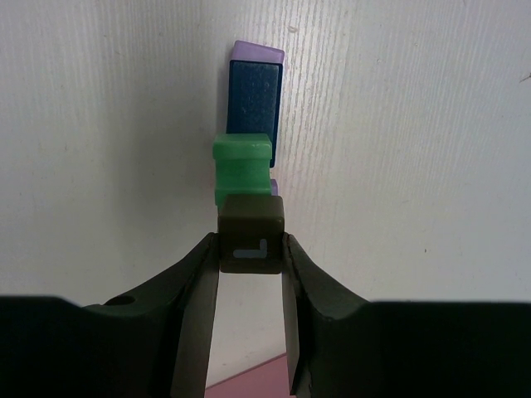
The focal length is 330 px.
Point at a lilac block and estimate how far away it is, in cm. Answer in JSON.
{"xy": [244, 51], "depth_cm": 18.6}
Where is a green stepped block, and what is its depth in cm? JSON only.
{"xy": [242, 155], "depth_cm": 16.6}
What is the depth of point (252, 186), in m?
0.174
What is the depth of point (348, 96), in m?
0.231
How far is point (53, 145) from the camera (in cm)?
22.6
